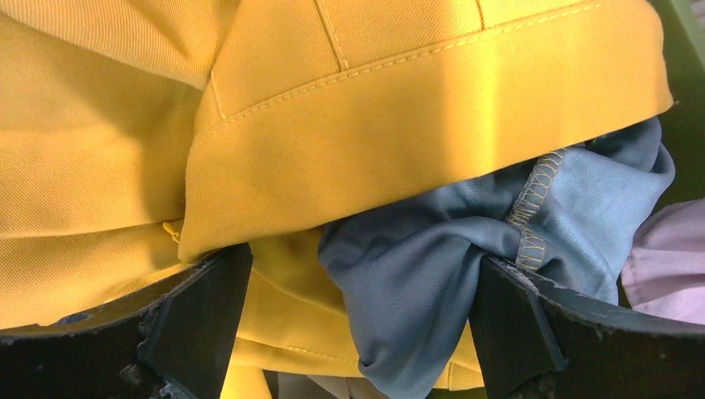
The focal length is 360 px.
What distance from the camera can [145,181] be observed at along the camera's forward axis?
139 mm

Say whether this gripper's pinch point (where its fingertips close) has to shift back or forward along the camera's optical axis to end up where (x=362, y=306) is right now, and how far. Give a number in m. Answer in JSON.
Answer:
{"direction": "back", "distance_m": 0.031}

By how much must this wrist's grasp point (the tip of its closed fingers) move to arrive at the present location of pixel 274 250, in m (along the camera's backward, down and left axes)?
(-0.003, 0.003, 0.034)

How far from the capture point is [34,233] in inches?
4.76

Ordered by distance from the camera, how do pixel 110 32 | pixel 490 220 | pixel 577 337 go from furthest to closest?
pixel 490 220
pixel 110 32
pixel 577 337

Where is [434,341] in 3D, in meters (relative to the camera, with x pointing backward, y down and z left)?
(-0.117, 0.046, -0.025)

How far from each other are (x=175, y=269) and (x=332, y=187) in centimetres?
9.0

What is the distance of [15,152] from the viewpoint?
4.49 inches

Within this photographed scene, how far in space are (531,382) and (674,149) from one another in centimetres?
14.5

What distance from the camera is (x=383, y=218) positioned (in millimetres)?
118

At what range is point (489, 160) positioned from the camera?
0.101 meters

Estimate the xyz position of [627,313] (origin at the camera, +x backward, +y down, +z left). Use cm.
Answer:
(-7.4, 2.4, -5.6)

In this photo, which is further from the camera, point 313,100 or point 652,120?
point 652,120

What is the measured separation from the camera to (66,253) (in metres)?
0.130

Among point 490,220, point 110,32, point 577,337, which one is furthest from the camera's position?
point 490,220

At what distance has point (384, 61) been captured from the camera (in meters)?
0.097

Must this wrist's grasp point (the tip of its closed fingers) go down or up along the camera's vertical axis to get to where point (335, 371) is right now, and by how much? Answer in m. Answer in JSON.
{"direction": "down", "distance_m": 0.068}

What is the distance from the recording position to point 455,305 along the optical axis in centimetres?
11.6

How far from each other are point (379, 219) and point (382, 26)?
0.188ft

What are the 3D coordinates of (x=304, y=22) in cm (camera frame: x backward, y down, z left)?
(-9.9, -5.0, 1.5)

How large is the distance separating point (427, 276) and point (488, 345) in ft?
0.097

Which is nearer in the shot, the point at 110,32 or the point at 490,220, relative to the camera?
the point at 110,32

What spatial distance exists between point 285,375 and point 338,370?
68 mm

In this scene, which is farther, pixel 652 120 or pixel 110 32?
pixel 652 120

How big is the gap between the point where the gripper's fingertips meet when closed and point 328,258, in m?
0.028

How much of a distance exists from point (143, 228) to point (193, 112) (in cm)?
5.0

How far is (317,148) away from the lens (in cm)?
10.1
